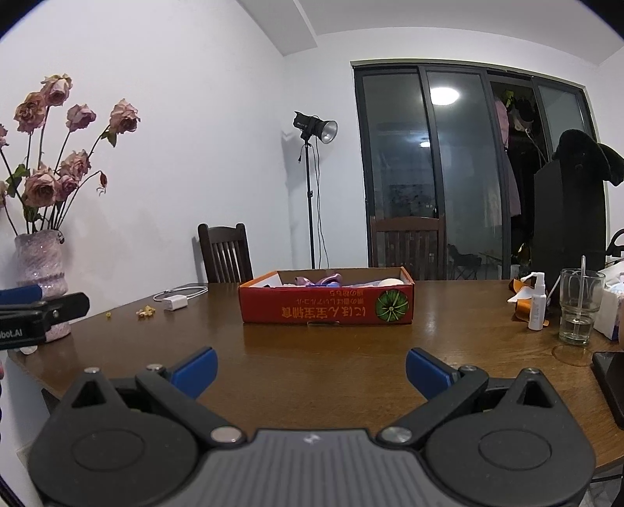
When the red box seen at (326, 302) and the surface at (475, 192) are compared by distance to the camera, the closer is the red box seen at (326, 302).
Relative to the camera, the surface at (101, 270) sits at a depth of 68 cm.
Comparing the surface at (313, 207) with the surface at (259, 215), the object at greater depth is the surface at (313, 207).
From the lens, the surface at (422, 297) is about 66 cm away.
The camera is separated from the surface at (280, 159) by 207 cm.
Measured from the camera, the surface at (142, 334) is 50 cm away.
